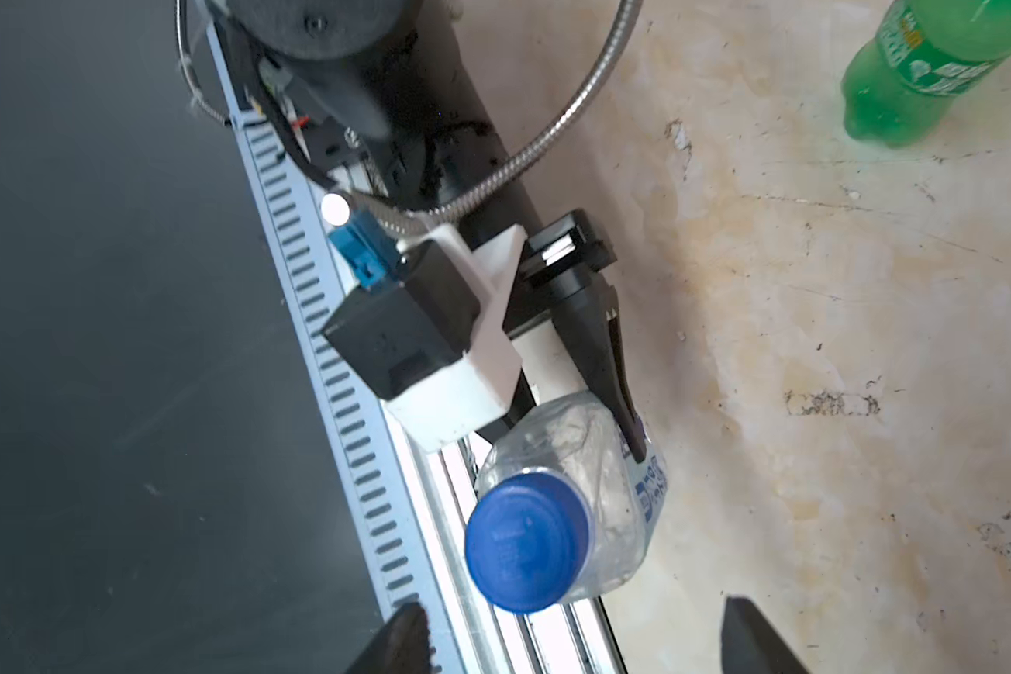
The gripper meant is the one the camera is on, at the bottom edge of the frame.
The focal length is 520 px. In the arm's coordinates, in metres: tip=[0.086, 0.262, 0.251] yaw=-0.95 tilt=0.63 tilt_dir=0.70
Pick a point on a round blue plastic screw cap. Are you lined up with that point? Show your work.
Round blue plastic screw cap: pixel (526, 541)
Going straight down, the gripper lands at: (589, 576)
Error right in the image ~ -0.016 m
Error up in the image ~ 0.009 m
Image right, in the arm's axes = (cos(yaw), sin(yaw)) = (cos(-0.95), sin(-0.95)) = (0.582, -0.813)
Image up, in the arm's axes = (-sin(yaw), cos(yaw)) = (0.813, 0.582)
Move = error right * image right + error up * image up = -0.016 * (0.582, -0.813) + 0.009 * (0.813, 0.582) = (-0.002, 0.018) m
Goal = tip + move = (0.086, 0.262) + (-0.002, 0.018) = (0.084, 0.280) m
Length of the move = sqrt((-0.002)**2 + 0.018**2) = 0.018 m
Lined up (within 0.02 m)? 0.018 < 0.02, so yes
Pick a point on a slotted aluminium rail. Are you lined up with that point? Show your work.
Slotted aluminium rail: pixel (344, 402)
Going straight down, the gripper lands at: (589, 576)
Error right in the image ~ -0.175 m
Error up in the image ~ 0.055 m
Image right, in the arm's axes = (cos(yaw), sin(yaw)) = (cos(-0.95), sin(-0.95)) = (0.582, -0.813)
Image up, in the arm's axes = (-sin(yaw), cos(yaw)) = (0.813, 0.582)
Move = error right * image right + error up * image up = -0.175 * (0.582, -0.813) + 0.055 * (0.813, 0.582) = (-0.057, 0.174) m
Goal = tip + move = (0.086, 0.262) + (-0.057, 0.174) = (0.029, 0.436) m
Length of the move = sqrt((-0.057)**2 + 0.174**2) = 0.183 m
Lined up (within 0.02 m)? 0.183 >= 0.02, so no
